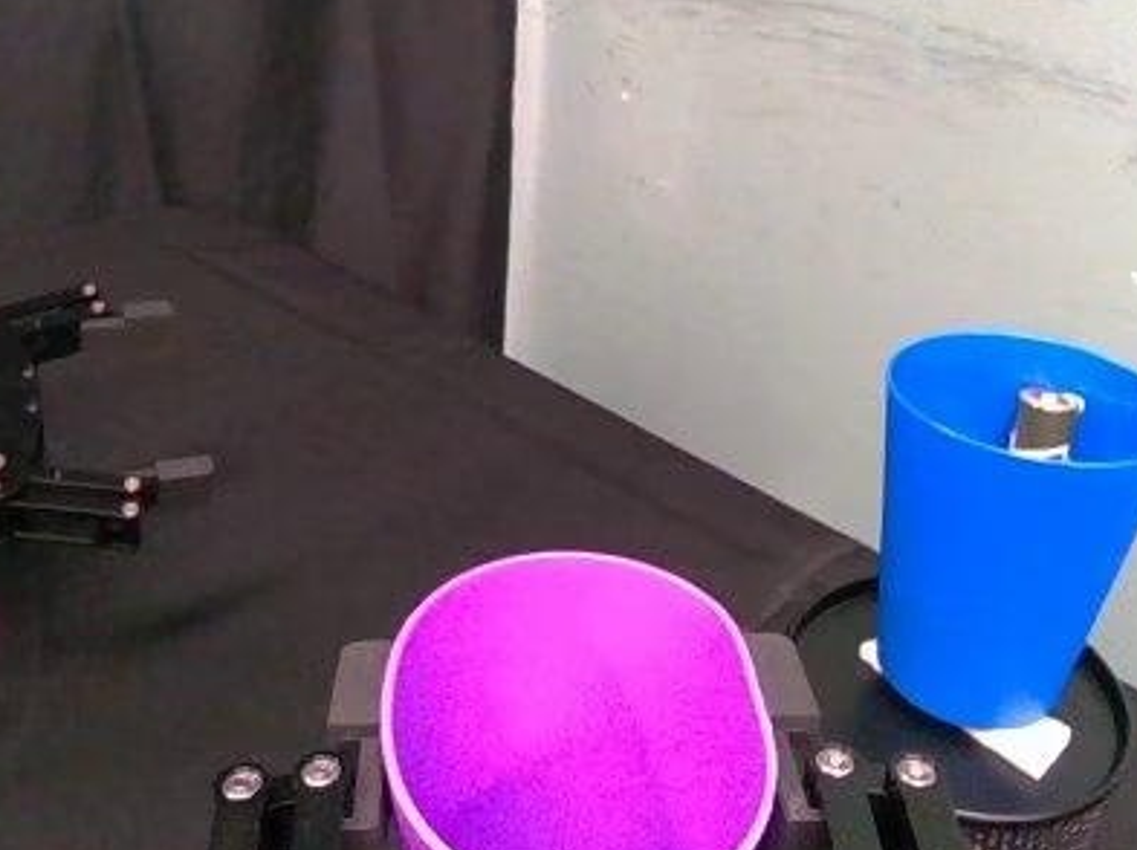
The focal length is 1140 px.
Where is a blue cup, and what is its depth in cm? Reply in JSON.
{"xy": [1008, 544], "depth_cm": 24.3}
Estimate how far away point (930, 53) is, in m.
0.716
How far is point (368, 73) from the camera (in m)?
0.930
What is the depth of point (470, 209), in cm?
97.9
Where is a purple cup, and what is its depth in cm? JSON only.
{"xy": [577, 732], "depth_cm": 16.7}
